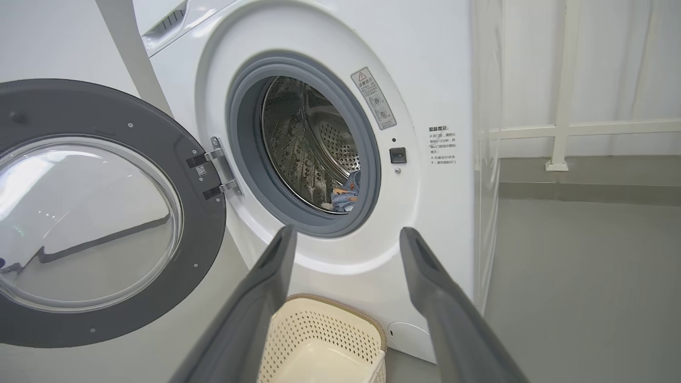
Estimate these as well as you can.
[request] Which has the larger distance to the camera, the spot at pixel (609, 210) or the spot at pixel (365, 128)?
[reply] Looks like the spot at pixel (609, 210).
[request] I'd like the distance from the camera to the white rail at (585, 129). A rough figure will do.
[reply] Roughly 0.82 metres.
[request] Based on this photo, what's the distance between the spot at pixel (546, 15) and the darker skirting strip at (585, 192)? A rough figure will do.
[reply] Around 0.59 metres.
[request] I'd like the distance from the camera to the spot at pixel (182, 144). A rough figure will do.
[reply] Its depth is about 0.48 metres.
